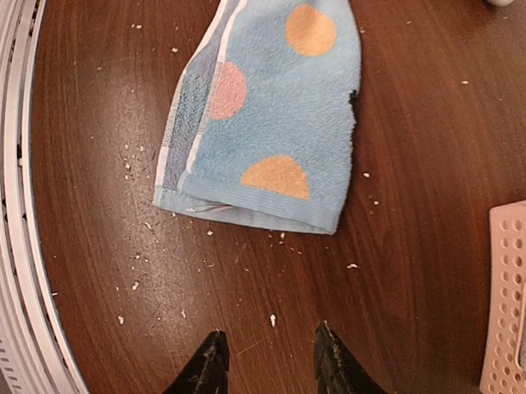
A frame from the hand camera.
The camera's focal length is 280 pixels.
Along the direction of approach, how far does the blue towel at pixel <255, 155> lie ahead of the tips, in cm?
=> 11.2 cm.
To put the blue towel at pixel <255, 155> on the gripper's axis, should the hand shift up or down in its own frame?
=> Up.
